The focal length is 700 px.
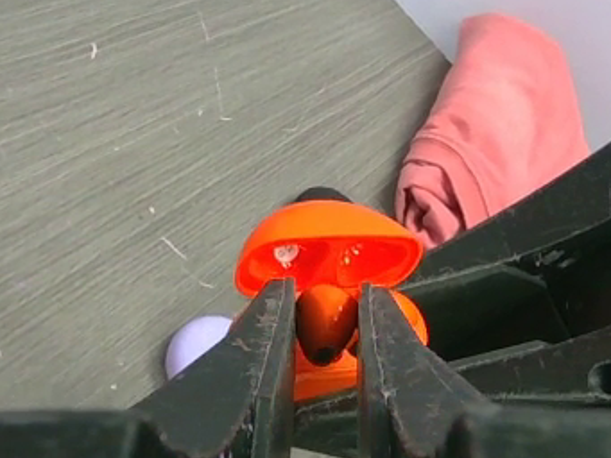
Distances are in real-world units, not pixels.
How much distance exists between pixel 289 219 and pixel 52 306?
206mm

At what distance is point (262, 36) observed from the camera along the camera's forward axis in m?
0.519

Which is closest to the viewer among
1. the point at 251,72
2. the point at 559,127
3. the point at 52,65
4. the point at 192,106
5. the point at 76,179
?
the point at 76,179

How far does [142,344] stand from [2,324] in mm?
63

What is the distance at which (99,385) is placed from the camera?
0.320 meters

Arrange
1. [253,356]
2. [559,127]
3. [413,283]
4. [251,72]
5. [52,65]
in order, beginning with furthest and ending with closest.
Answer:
[559,127], [251,72], [52,65], [413,283], [253,356]

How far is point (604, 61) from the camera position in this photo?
61.5 centimetres

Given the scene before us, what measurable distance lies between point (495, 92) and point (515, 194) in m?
0.089

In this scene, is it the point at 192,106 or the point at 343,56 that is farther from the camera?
the point at 343,56

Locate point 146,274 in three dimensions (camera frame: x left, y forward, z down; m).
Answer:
(0.081, 0.362, 0.023)

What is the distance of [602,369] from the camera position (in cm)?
16.9

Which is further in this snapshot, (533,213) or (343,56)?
(343,56)

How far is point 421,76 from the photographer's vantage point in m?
0.611

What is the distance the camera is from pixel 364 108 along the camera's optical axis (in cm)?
53.9

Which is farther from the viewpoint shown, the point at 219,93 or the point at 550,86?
the point at 550,86

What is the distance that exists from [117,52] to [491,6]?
376 millimetres

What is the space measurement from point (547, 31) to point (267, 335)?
0.600 meters

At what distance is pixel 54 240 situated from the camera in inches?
13.58

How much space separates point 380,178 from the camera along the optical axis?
1.654ft

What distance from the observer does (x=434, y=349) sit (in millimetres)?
218

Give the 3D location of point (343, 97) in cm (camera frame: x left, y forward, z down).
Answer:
(-2.9, 53.2, -10.0)

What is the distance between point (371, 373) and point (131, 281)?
27.7 cm

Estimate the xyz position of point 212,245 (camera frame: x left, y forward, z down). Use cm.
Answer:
(5.2, 39.4, 0.9)
